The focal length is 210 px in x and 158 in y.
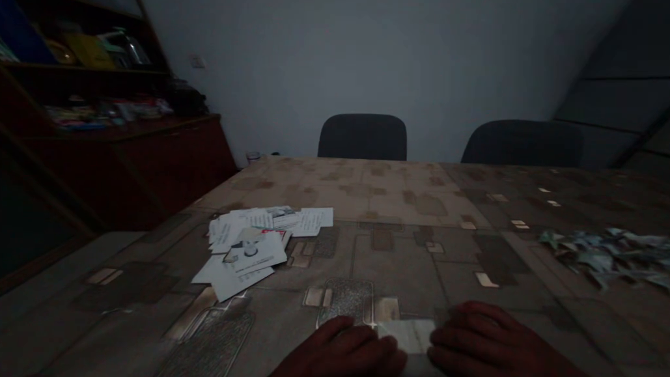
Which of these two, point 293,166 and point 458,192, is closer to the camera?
point 458,192

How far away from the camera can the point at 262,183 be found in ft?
1.92

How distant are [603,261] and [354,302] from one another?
385mm

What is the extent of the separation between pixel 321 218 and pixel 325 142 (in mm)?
623

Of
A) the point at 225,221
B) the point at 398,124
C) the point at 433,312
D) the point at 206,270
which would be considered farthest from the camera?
the point at 398,124

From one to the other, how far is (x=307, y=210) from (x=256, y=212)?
100 mm

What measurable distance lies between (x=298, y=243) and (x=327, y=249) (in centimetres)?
5.2

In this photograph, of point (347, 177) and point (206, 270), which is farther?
point (347, 177)

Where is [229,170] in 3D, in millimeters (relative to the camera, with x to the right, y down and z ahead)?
(-656, -155, 1336)

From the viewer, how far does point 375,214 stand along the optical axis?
43.5 centimetres

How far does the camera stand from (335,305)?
278mm

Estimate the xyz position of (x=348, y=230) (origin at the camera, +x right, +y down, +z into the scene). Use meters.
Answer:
(0.027, 0.103, 0.397)

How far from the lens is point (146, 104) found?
126.2 cm

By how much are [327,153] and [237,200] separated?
535 mm

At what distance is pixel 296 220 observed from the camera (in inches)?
16.47

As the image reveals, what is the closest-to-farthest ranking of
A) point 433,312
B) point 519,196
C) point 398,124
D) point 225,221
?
point 433,312
point 225,221
point 519,196
point 398,124

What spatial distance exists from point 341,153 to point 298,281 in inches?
28.84

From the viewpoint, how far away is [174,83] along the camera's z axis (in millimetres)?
1367

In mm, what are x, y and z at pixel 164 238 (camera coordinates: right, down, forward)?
(-304, 116, 411)

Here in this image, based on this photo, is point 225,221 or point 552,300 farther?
point 225,221

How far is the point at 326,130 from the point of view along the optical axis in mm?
912

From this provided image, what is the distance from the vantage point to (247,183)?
588 millimetres

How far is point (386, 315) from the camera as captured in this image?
0.863ft
